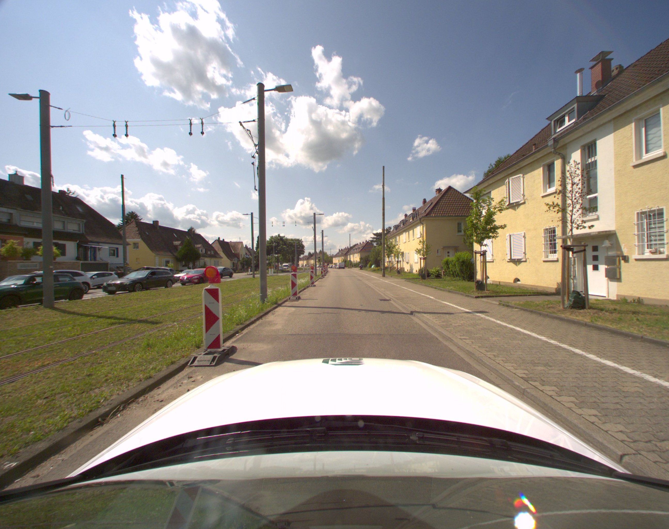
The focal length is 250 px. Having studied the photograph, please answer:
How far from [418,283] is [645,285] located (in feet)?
34.3

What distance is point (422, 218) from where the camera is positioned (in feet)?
91.0

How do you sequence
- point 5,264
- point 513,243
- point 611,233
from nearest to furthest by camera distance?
point 611,233 → point 513,243 → point 5,264

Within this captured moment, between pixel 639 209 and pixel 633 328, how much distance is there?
210 inches

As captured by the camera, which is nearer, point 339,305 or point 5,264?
point 339,305

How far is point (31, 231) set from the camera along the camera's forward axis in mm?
24858

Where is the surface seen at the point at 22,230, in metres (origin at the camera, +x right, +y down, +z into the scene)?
(-30.42, -3.07, 24.05)

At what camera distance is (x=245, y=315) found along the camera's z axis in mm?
6872

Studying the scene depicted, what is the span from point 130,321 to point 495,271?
17.5 meters

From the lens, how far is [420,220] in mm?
28750

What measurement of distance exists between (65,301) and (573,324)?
18190 mm

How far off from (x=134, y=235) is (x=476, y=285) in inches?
1954

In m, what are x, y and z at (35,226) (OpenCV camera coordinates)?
(-31.11, -3.68, 25.64)

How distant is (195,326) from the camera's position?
235 inches

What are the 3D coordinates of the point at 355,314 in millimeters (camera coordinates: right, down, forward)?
(474, 1472, 7178)

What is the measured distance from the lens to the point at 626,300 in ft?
26.1

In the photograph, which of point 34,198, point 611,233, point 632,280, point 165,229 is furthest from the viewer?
point 165,229

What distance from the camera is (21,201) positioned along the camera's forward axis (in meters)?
26.3

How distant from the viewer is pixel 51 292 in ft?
33.2

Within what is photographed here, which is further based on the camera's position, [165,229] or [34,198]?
[165,229]

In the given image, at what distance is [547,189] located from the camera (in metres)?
11.3

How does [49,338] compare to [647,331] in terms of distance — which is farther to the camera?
[49,338]

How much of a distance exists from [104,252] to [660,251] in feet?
154
